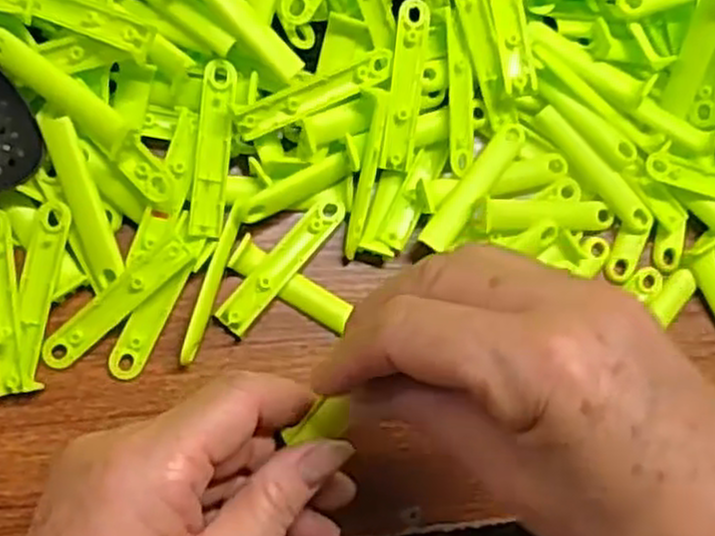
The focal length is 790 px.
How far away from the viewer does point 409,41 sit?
358 millimetres

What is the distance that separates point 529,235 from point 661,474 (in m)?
0.18

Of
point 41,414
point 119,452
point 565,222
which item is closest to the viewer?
point 119,452

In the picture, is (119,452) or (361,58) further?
(361,58)

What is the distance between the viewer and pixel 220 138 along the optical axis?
0.35 metres

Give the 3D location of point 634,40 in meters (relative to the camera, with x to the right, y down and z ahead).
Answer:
(0.132, -0.109, 0.379)

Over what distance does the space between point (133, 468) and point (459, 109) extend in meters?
0.22

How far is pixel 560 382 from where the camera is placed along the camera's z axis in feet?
0.66

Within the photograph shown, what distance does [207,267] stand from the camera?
344mm

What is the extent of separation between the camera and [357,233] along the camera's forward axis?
14.14 inches

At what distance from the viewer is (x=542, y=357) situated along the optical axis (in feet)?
0.67

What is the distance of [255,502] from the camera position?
0.862 feet

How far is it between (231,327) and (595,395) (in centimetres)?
18.4

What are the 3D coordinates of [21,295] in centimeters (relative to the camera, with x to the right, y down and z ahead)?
(-14.0, 1.1, 33.1)

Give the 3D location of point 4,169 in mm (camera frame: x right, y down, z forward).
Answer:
(-149, -41, 335)

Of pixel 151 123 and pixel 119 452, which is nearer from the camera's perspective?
pixel 119 452

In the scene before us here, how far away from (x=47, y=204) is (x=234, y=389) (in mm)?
136

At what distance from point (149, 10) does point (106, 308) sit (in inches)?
5.17

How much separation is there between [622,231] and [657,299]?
0.121 ft

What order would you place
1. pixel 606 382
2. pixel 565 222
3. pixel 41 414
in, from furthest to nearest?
pixel 565 222 → pixel 41 414 → pixel 606 382

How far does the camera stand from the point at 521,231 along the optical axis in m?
0.37

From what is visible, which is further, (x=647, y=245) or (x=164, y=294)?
(x=647, y=245)

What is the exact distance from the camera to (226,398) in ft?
0.85
